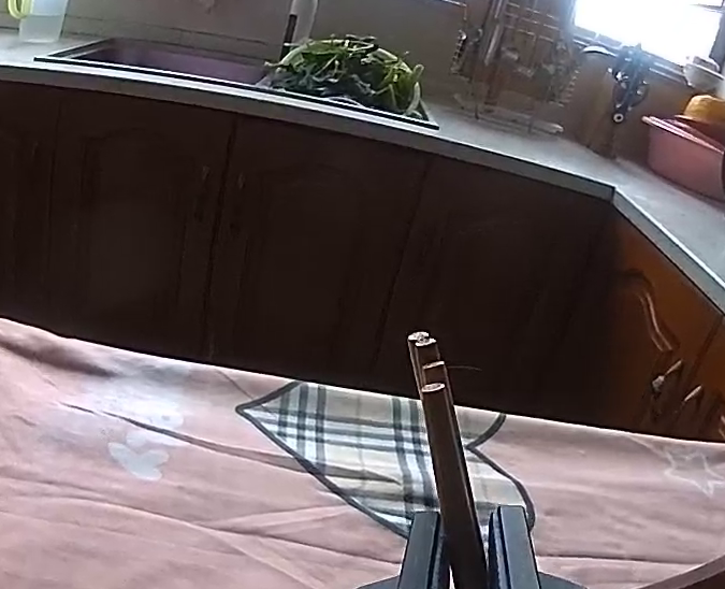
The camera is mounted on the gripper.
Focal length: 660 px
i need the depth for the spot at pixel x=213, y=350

134.7 cm.

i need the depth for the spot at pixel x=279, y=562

31.6 cm.

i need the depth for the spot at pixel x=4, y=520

29.4 cm.

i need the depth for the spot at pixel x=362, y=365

136.5 cm.

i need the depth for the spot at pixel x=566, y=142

151.8 cm.

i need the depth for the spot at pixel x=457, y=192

119.4 cm.

